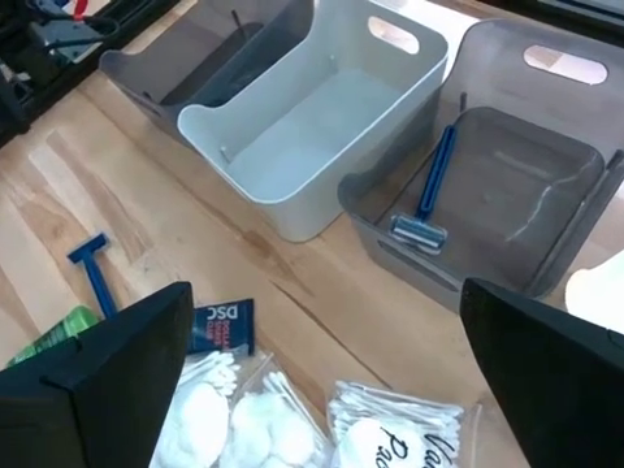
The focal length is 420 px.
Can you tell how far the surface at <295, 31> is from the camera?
Roughly 38.8 centimeters.

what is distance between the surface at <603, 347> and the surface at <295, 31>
Roughly 38.1 centimeters.

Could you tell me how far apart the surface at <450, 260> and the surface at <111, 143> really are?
Roughly 38.0 centimeters.

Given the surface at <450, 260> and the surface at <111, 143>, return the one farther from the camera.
The surface at <111, 143>.

